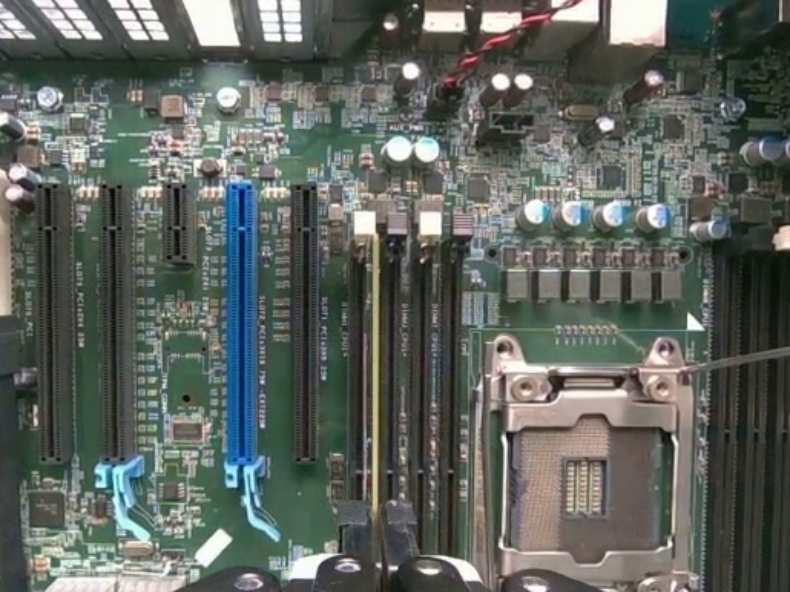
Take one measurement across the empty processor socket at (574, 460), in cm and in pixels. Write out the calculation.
Real size ≈ 6.9 cm
Edge pixels: (500, 460), (694, 460)
Size in the image = 694 - 500 = 194 px
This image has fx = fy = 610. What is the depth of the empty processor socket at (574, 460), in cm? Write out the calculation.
Distance = focal length × real size / size in the image = 610 × 6.9 / 194 = 21.7 cm
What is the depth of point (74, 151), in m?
0.200
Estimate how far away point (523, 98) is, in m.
0.198
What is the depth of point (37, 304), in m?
0.197
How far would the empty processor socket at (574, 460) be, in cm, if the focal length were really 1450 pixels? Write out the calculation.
Distance = focal length × real size / size in the image = 1450 × 6.9 / 194 = 51.6 cm
